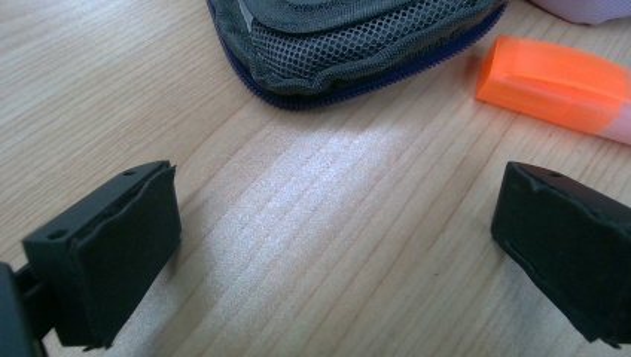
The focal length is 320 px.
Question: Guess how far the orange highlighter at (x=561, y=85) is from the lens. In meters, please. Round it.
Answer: Roughly 0.10 m from the viewpoint.

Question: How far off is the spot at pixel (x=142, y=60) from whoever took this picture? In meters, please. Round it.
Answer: 0.12 m, roughly.

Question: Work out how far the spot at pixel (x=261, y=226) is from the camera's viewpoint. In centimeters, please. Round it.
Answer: Depth: 10 cm.

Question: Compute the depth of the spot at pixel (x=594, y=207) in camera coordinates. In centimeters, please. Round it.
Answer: 6 cm.

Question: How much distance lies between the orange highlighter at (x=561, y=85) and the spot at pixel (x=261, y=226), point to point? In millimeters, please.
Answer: Roughly 104 mm.

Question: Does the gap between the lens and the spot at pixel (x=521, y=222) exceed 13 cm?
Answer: No

